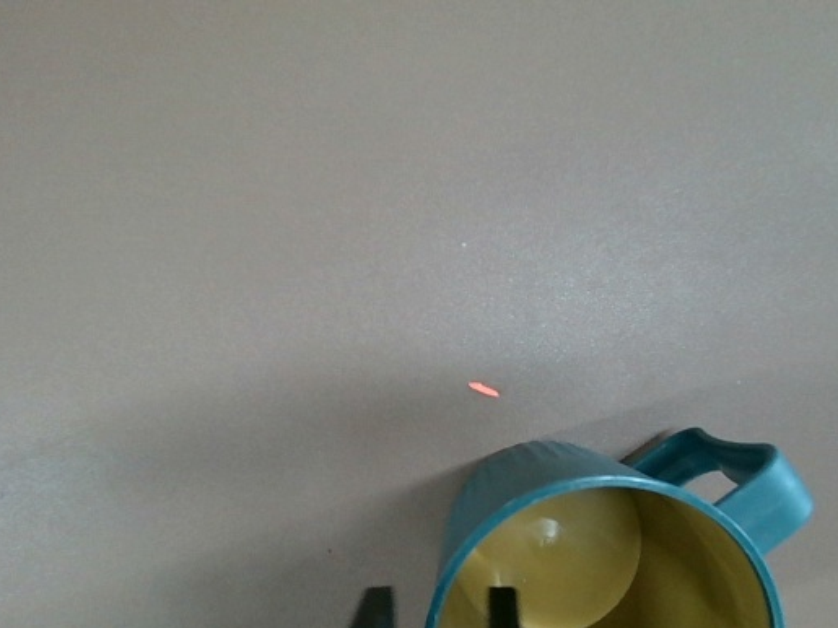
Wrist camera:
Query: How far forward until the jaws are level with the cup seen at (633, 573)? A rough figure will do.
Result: The along-axis distance from the fingertips to the cup seen at (633, 573) works out to 6 cm.
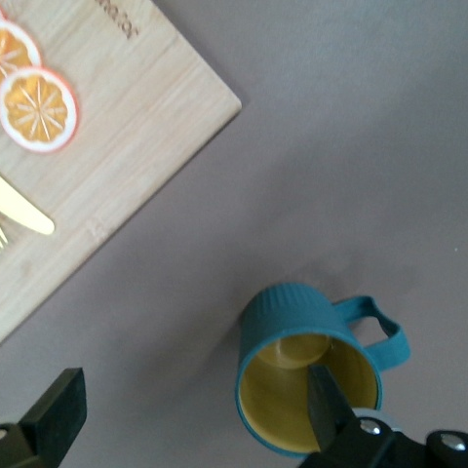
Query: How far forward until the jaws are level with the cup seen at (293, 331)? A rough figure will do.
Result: The along-axis distance from the fingertips to the cup seen at (293, 331) works out to 5 cm.
